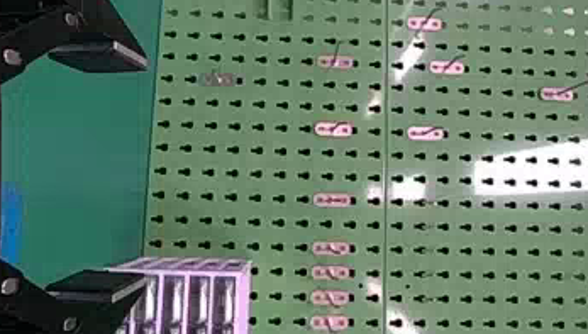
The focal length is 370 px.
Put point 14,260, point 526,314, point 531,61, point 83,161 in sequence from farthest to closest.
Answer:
point 531,61 → point 526,314 → point 83,161 → point 14,260

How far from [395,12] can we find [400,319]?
2.175 ft

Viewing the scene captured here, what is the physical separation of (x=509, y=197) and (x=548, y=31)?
15.59 inches

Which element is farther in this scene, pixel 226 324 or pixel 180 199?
pixel 180 199

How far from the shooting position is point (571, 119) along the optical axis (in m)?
0.800

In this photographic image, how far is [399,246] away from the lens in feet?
2.526

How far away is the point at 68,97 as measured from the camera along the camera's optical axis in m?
0.503

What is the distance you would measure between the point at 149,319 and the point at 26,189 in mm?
280

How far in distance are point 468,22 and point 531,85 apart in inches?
7.76

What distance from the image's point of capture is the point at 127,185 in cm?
68.0

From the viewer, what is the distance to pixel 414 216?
29.99 inches

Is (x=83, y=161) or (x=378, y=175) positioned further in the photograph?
(x=378, y=175)

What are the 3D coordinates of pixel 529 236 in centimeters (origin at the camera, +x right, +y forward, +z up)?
(50.2, 75.6, -14.8)

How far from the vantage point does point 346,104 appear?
2.582 ft

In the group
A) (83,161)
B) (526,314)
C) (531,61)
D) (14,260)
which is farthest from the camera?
(531,61)

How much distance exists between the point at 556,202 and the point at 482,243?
0.190m

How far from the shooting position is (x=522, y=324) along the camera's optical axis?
0.738 m

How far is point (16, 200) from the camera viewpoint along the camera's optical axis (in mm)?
262

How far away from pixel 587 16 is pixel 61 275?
3.750 feet

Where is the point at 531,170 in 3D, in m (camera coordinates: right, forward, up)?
(0.515, 0.771, -0.007)

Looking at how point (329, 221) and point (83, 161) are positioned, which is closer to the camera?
point (83, 161)

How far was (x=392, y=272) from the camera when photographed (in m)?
0.749

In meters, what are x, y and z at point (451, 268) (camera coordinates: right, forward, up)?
(0.330, 0.750, -0.213)
